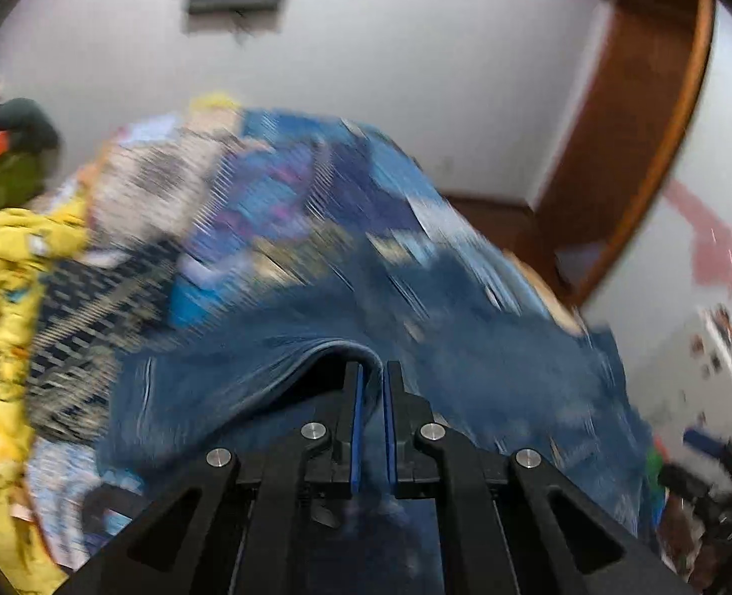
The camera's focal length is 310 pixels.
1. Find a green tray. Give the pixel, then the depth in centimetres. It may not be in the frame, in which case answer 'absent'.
absent
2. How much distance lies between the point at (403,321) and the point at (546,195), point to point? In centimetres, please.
Around 210.0 centimeters, point to point.
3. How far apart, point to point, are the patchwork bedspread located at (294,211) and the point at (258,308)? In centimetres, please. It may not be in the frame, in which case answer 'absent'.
roughly 20.4 centimeters
